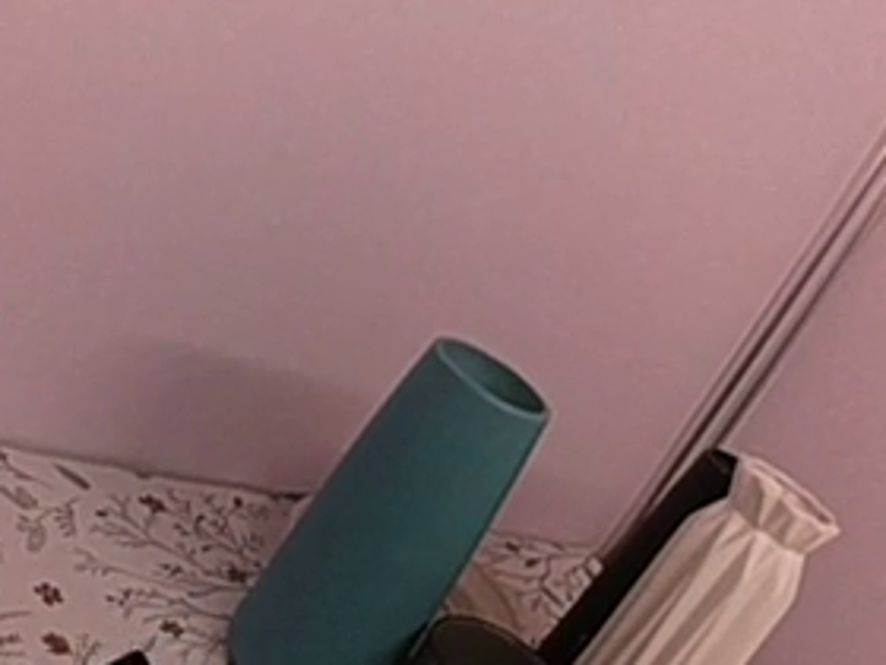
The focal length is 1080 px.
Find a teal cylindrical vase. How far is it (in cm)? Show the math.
Location: (374, 555)
Opposite edges: (321, 489), (455, 580)
Apparent size = sqrt((455 - 321)^2 + (580 - 489)^2) = 162 px
Actual size: about 8.3 cm
Depth = focal length * actual size / apparent size = 1080 * 8.3 / 162 = 55.3 cm
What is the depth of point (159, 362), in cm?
68.1
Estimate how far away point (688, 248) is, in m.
0.88
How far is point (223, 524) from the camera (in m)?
0.72
